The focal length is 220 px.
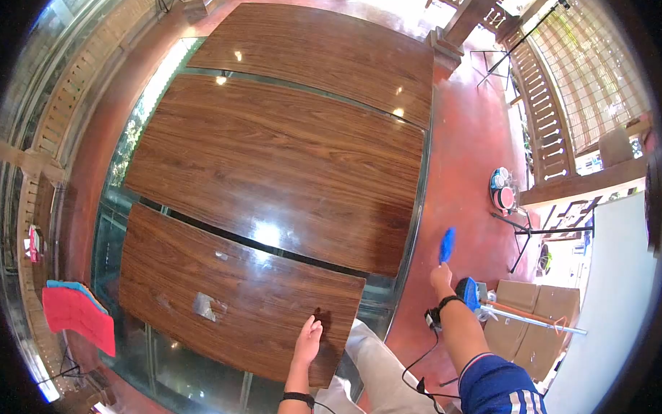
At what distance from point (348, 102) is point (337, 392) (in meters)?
1.222

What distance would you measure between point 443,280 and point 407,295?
2.154 ft

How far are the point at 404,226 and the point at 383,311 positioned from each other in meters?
0.602

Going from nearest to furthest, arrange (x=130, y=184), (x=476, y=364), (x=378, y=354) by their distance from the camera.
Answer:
(x=476, y=364), (x=378, y=354), (x=130, y=184)

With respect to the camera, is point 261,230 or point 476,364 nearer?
point 476,364

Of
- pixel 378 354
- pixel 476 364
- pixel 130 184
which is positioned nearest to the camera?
pixel 476 364

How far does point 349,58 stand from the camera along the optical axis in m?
0.810

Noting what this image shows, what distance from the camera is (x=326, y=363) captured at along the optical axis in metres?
0.674

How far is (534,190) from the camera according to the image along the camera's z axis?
42.61 inches

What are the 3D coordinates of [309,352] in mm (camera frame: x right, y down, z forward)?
(-51, 365, 469)

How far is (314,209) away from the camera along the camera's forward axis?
72.0 cm

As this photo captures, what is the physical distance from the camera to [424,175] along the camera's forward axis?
118.2 cm

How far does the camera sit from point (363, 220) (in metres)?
0.740

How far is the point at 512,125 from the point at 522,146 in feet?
0.652

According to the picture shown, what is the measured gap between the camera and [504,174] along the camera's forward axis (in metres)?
1.167

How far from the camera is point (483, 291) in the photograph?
3.564ft

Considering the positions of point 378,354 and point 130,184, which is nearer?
point 378,354

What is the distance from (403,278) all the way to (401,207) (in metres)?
0.567

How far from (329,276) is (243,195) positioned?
1.277 feet

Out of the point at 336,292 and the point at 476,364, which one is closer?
the point at 476,364

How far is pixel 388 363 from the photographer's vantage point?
539 mm

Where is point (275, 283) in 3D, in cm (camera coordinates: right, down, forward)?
(-18.2, 25.3, 68.4)

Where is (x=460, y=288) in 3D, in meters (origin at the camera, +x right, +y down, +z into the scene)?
(0.780, 0.490, 1.100)
